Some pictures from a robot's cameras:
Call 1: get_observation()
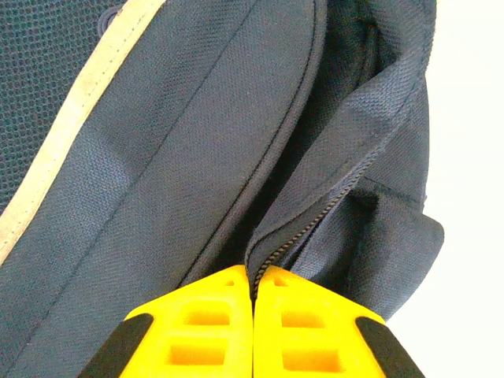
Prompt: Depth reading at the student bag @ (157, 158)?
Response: roughly 9 cm

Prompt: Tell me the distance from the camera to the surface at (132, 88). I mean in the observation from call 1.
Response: roughly 9 cm

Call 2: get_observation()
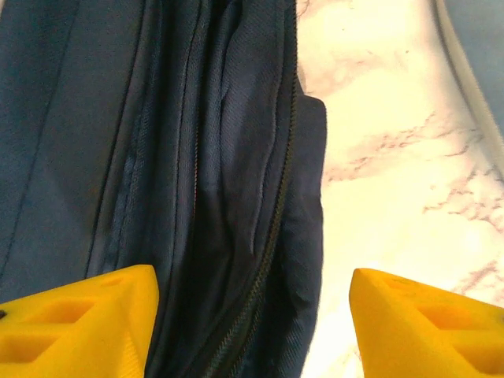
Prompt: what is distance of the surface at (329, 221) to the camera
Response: roughly 18 cm

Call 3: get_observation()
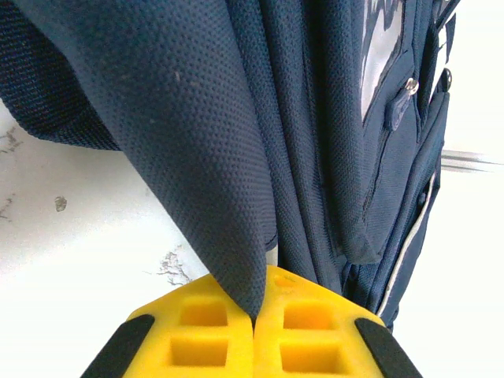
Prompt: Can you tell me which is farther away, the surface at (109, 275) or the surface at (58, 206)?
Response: the surface at (109, 275)

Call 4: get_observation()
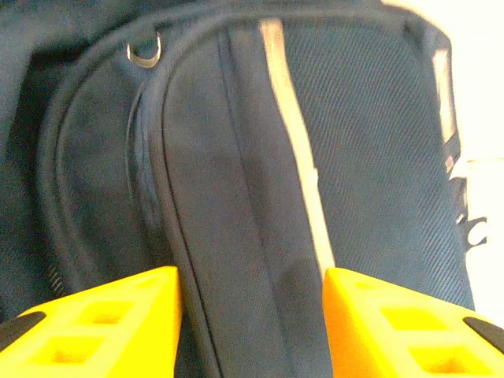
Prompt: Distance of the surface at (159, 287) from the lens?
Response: roughly 8 cm

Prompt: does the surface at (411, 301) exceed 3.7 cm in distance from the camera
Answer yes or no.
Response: yes

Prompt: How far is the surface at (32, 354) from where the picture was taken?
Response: roughly 5 cm

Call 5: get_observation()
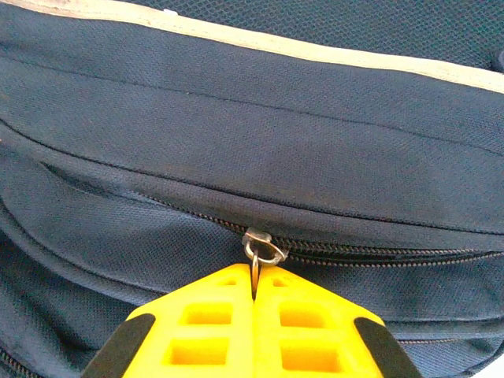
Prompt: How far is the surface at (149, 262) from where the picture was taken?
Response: roughly 12 cm

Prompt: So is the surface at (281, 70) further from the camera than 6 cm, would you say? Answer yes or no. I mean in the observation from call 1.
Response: yes

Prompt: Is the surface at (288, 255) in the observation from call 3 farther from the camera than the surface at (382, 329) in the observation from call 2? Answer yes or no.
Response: yes

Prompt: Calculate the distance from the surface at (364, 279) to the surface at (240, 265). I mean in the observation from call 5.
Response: roughly 6 cm

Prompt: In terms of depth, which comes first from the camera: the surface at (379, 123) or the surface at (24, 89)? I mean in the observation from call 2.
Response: the surface at (24, 89)

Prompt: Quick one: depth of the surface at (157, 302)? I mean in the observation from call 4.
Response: roughly 7 cm

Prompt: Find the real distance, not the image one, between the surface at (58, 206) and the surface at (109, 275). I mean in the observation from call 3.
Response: roughly 4 cm

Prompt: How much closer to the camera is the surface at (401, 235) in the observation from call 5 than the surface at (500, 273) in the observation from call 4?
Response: 49 cm

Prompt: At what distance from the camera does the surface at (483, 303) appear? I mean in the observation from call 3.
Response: roughly 55 cm

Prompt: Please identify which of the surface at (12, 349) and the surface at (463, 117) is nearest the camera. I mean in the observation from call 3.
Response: the surface at (12, 349)

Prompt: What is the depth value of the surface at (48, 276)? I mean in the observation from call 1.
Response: roughly 9 cm

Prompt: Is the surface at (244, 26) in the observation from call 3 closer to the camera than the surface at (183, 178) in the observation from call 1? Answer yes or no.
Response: yes

